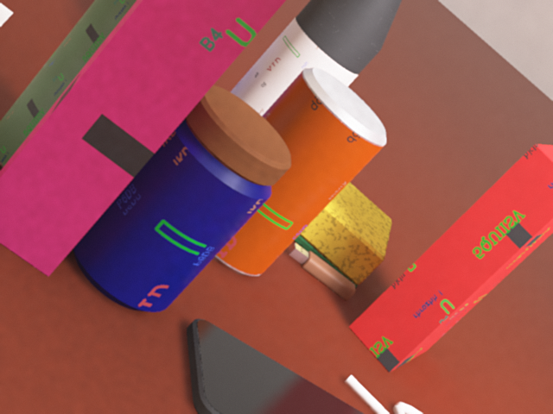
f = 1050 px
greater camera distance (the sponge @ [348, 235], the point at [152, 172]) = the sponge @ [348, 235]
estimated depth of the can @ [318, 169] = 61 centimetres
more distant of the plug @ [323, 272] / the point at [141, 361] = the plug @ [323, 272]
